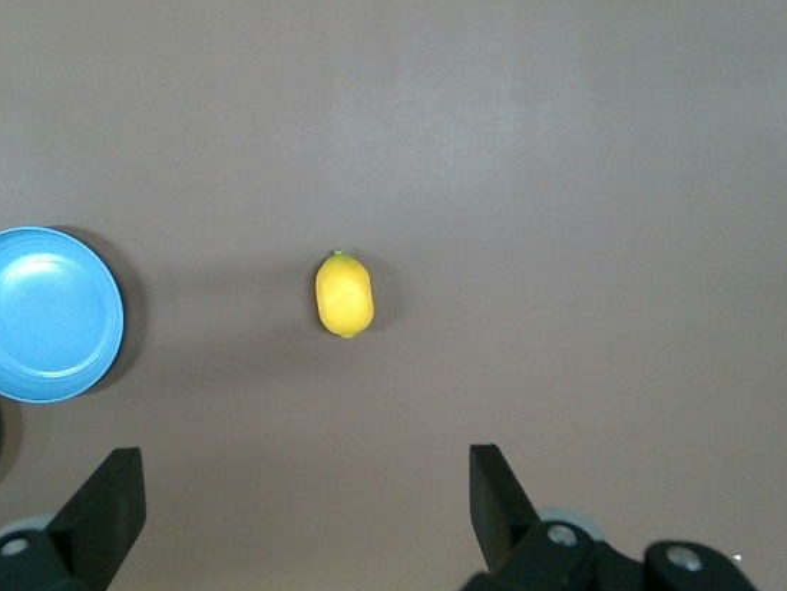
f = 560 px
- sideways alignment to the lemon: Right 1.3 cm.
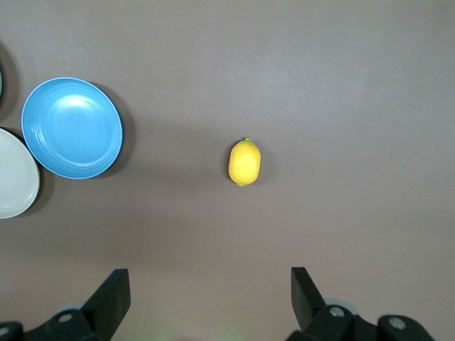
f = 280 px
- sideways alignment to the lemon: Right 4.4 cm.
